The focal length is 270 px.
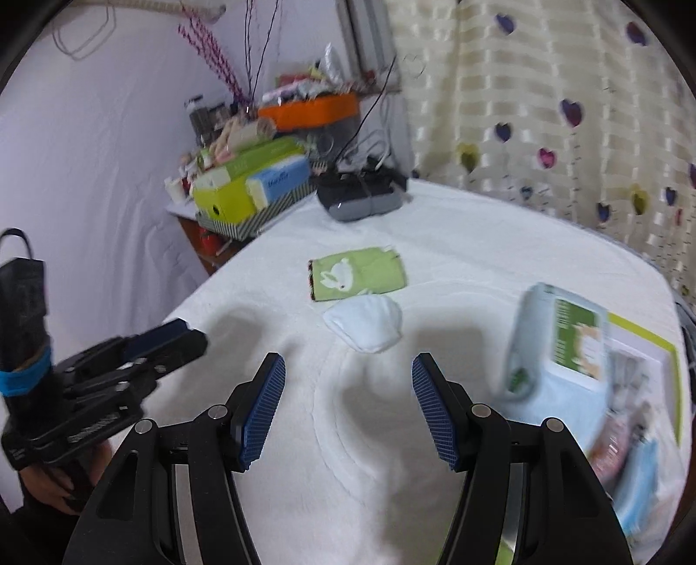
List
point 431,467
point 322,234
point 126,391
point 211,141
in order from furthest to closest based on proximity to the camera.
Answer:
point 211,141 > point 322,234 > point 431,467 > point 126,391

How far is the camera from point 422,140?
509 mm

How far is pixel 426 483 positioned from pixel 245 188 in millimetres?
585

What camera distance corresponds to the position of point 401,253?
35.9 centimetres

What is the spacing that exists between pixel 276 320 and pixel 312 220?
0.230 meters

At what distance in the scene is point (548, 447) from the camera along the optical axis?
0.169ft

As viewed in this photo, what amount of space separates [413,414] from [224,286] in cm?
31.8

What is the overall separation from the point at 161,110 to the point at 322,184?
2.905ft

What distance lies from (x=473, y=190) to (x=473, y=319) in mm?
435

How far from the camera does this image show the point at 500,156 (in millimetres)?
475

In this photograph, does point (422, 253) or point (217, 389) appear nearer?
point (217, 389)

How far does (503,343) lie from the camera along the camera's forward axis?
234mm

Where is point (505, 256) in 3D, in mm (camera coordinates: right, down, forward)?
(219, -47, 320)

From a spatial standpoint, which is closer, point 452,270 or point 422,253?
point 452,270

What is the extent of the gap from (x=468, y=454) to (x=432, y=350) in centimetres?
19.3

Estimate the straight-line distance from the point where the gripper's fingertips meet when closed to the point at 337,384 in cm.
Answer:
12.3

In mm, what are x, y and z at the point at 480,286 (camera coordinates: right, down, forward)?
(160, -6, 293)

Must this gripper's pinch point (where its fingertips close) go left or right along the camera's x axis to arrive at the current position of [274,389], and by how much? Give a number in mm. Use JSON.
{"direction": "left", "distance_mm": 30}

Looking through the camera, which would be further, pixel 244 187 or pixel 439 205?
pixel 244 187

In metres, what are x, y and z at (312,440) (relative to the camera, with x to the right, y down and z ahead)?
(-0.029, 0.129, 0.204)

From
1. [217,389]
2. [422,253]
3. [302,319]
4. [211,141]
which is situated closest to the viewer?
[217,389]

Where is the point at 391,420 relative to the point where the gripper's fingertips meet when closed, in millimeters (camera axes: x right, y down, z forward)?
(38, 74, 77)

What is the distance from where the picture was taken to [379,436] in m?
0.199

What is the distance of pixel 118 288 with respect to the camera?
818 mm

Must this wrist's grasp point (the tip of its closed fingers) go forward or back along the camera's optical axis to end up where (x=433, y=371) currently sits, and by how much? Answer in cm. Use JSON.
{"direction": "back", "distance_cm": 3.0}

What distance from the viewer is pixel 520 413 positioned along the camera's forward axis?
0.472 feet

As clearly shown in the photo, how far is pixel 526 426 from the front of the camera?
6.7 cm
